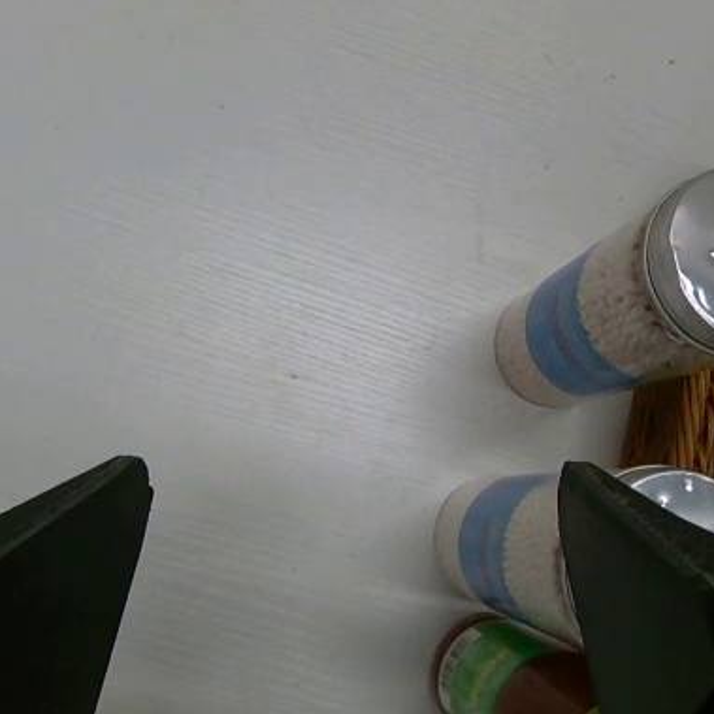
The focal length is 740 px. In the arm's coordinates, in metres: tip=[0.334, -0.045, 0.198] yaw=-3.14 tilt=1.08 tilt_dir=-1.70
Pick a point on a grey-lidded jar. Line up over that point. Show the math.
Grey-lidded jar: pixel (705, 283)
Where the gripper would land: (269, 504)
Error right in the image ≈ 0.111 m
Error up in the image ≈ 0.060 m
Image right, in the arm's axes = (cos(yaw), sin(yaw)) = (cos(-3.14), sin(-3.14)) = (-1.000, -0.002)
Image up, in the arm's axes = (-sin(yaw), cos(yaw)) = (0.002, -1.000)
Move = error right × image right + error up × image up = 0.111 × (-1.000, -0.002) + 0.060 × (0.002, -1.000) = (-0.111, -0.060) m
Target = tip + move = (0.334, -0.045) + (-0.111, -0.060) = (0.223, -0.105) m
Distance to move = √((-0.111)² + (-0.060)²) = 0.126 m
Already lined up (within 0.02 m)? 0.126 ≥ 0.02, so no
